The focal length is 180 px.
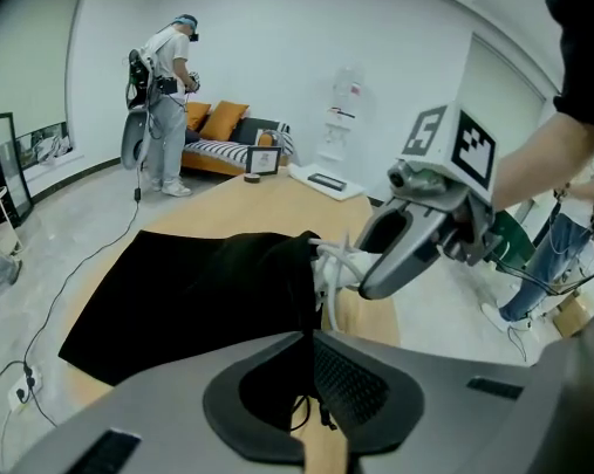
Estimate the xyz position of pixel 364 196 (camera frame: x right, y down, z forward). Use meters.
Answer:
(0.281, -0.174, 0.699)

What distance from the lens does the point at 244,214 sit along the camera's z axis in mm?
395

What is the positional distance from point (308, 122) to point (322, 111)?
178 millimetres

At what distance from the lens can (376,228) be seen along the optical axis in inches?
7.98

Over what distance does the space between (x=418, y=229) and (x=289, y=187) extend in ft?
1.66

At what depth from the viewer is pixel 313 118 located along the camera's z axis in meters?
1.63

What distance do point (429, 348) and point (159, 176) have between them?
2.19 m

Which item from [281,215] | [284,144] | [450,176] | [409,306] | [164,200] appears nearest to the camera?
[450,176]

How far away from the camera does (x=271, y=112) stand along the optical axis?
1.67 m

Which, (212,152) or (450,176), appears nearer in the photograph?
(450,176)

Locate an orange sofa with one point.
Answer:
[227,130]

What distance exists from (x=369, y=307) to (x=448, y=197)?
0.19 metres

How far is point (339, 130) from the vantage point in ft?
4.60

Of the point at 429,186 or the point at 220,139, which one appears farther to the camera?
the point at 220,139

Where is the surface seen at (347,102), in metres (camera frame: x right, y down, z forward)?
(0.416, -1.169, 1.294)

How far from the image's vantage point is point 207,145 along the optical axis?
139.6cm

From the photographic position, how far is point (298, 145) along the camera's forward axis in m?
1.80

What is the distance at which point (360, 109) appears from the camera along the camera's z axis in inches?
58.69
